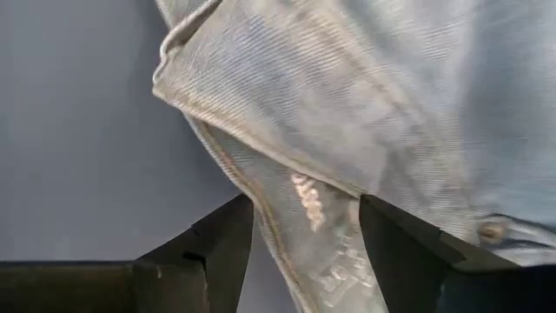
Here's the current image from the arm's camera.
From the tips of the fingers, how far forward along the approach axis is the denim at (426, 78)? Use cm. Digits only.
2.7
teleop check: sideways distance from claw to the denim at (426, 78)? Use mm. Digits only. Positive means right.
+52
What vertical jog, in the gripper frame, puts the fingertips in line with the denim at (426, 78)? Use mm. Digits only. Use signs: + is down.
-45
